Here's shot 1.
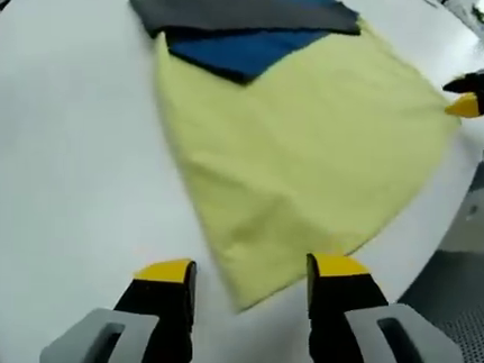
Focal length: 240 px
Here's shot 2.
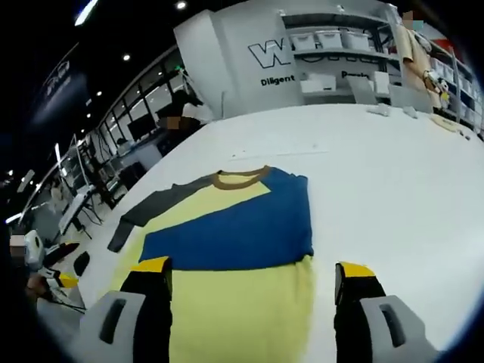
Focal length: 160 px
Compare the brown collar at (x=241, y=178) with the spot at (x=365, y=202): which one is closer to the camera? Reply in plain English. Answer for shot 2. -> Looks like the spot at (x=365, y=202).
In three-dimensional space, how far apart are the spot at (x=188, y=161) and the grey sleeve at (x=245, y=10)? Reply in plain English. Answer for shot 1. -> approx 22.1 cm
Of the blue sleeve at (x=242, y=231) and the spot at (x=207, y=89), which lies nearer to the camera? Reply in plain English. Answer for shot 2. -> That's the blue sleeve at (x=242, y=231).
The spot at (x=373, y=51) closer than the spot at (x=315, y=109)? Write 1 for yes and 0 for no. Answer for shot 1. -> 0
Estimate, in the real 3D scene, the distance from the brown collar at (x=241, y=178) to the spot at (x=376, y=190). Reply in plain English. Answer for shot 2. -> They're about 27.6 cm apart.
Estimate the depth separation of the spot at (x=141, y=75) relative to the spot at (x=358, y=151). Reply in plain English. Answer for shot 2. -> My estimate is 212.9 cm.
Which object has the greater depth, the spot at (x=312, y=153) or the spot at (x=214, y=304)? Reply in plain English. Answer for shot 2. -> That would be the spot at (x=312, y=153).
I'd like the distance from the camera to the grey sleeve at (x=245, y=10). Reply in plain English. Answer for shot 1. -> 24.3 cm.
